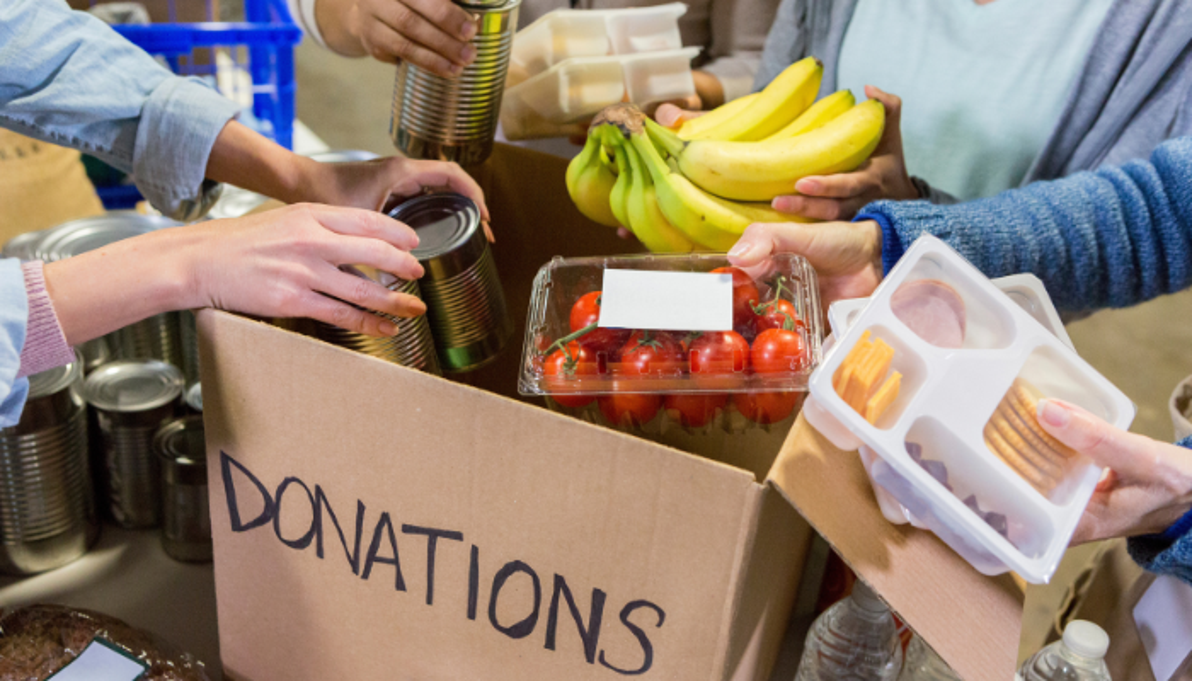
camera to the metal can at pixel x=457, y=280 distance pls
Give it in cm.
70.6 cm
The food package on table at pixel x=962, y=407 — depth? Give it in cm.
52.0 cm
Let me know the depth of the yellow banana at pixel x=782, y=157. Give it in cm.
74.8 cm
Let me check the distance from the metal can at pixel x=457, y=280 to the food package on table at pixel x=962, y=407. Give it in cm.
33.3 cm
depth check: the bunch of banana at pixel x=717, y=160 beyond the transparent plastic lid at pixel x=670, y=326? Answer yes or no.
yes
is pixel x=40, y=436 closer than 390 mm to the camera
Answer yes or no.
no
